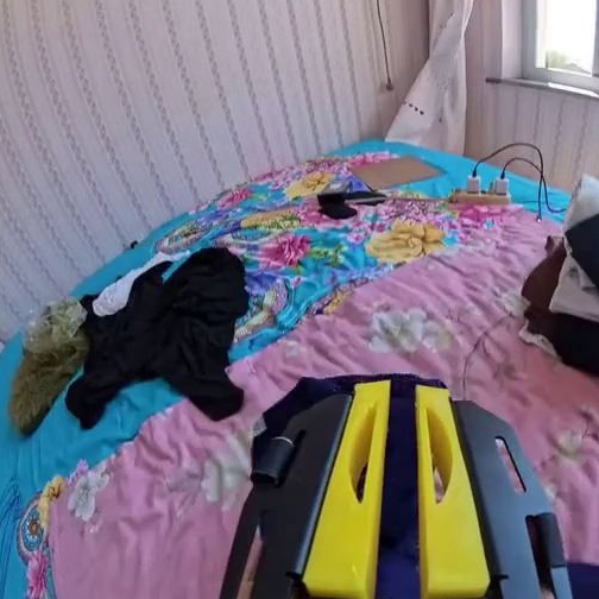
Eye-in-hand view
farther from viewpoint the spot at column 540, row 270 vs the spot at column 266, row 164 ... the spot at column 266, row 164
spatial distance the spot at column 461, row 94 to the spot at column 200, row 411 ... 203 cm
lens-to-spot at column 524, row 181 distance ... 106 cm
